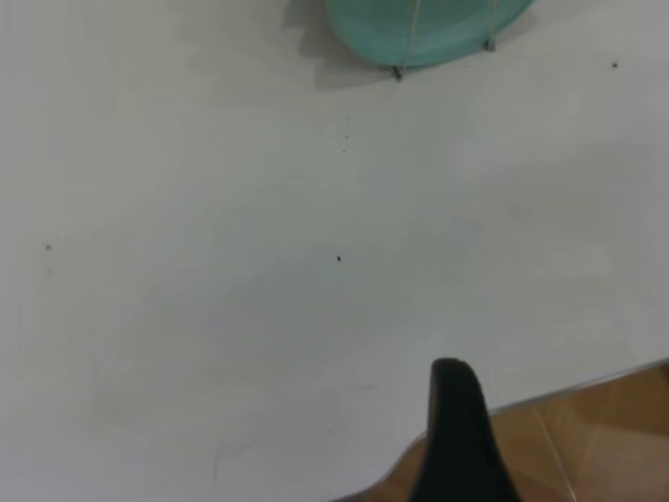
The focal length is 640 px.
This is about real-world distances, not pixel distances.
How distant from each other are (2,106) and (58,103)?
47 mm

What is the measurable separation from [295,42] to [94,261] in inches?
9.91

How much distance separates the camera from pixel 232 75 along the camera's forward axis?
1.786 ft

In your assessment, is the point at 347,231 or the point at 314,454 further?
the point at 347,231

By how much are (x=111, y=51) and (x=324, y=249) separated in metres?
0.271

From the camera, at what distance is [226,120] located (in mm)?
524

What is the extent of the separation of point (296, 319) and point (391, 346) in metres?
0.068

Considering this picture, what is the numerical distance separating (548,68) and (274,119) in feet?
0.757

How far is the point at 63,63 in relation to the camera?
55.6cm

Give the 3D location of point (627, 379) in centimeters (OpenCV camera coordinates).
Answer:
(18.8, 7.9, 42.5)

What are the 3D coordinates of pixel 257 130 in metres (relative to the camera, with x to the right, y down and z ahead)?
(-0.068, -0.104, 0.519)

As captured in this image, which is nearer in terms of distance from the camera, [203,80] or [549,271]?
[549,271]

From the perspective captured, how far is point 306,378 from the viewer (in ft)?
1.399

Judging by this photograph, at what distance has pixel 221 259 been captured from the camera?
1.534ft

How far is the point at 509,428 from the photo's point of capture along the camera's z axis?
41.9 centimetres

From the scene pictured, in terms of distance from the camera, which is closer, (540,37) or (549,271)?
(549,271)

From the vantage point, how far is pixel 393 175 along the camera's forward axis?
49.5 cm

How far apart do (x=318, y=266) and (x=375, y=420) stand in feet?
0.385

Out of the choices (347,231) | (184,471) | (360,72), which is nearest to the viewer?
(184,471)

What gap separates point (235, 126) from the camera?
20.51 inches

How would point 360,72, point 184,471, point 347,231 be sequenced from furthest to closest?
point 360,72, point 347,231, point 184,471

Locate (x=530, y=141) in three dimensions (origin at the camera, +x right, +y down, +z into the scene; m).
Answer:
(0.148, -0.091, 0.504)

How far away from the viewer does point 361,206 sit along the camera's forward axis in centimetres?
48.3
